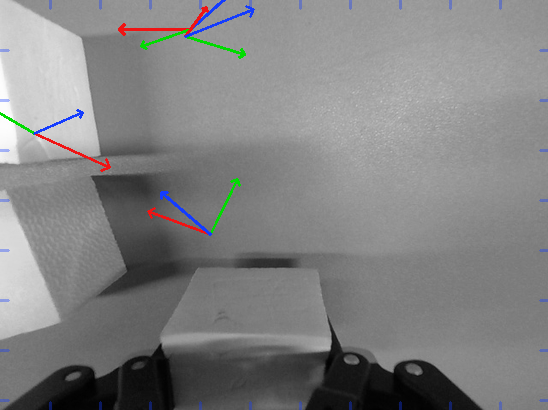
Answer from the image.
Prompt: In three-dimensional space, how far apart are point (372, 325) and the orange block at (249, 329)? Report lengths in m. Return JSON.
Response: {"result_m": 0.111}

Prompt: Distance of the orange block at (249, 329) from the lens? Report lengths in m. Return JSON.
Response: {"result_m": 0.119}

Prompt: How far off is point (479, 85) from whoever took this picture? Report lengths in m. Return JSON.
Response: {"result_m": 0.176}

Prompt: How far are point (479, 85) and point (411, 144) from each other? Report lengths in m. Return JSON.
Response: {"result_m": 0.046}

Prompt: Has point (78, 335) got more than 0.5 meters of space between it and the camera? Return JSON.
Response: {"result": false}

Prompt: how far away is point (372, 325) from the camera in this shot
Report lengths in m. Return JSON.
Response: {"result_m": 0.201}

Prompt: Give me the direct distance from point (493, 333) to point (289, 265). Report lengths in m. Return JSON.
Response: {"result_m": 0.132}

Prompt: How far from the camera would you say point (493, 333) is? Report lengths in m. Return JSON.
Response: {"result_m": 0.201}

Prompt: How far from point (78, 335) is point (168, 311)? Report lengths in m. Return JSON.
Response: {"result_m": 0.062}

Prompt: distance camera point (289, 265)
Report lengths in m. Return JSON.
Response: {"result_m": 0.196}

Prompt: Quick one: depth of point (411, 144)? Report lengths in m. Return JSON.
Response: {"result_m": 0.182}

